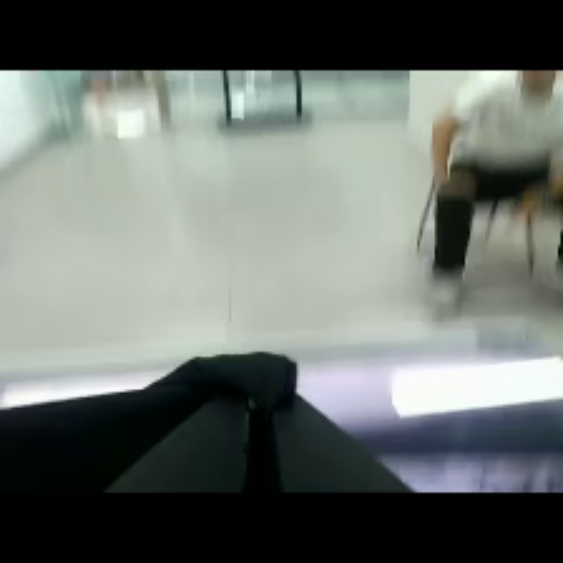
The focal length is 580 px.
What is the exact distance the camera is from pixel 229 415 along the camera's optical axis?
13.3 centimetres

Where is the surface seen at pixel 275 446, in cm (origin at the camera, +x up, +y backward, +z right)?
(-2.8, -12.2, 0.6)

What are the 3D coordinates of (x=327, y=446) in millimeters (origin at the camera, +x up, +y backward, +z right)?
(-27, -117, 17)

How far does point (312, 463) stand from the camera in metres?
0.108

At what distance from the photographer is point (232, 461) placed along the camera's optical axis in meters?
0.110

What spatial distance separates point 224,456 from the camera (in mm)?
112

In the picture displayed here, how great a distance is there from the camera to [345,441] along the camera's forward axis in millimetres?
119

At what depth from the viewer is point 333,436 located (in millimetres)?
122

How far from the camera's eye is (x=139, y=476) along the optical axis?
0.103 m

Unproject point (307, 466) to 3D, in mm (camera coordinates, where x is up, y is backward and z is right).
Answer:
(-29, -107, 12)

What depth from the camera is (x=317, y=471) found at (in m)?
0.106

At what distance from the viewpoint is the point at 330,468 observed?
107mm
